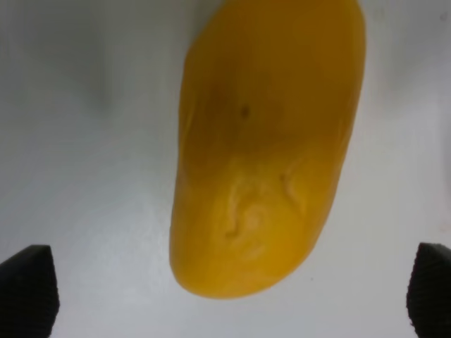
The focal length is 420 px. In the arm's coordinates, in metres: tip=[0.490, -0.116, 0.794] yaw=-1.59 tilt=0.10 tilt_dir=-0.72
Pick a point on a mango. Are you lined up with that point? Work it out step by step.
Mango: pixel (273, 75)
Going straight down, the gripper lands at: (237, 263)
Gap right in the picture ≈ 0.009 m
Gap up in the picture ≈ 0.056 m
Picture right, in the arm's axes = (cos(yaw), sin(yaw)) = (cos(-1.59), sin(-1.59)) = (-0.019, -1.000)
Picture up, in the arm's axes = (-sin(yaw), cos(yaw)) = (1.000, -0.019)
Move = gap right × picture right + gap up × picture up = 0.009 × (-0.019, -1.000) + 0.056 × (1.000, -0.019) = (0.056, -0.010) m
Target = tip + move = (0.490, -0.116) + (0.056, -0.010) = (0.546, -0.126) m
Distance to move = √(0.056² + (-0.010)²) = 0.057 m
Lined up (within 0.02 m)? 0.057 ≥ 0.02, so no
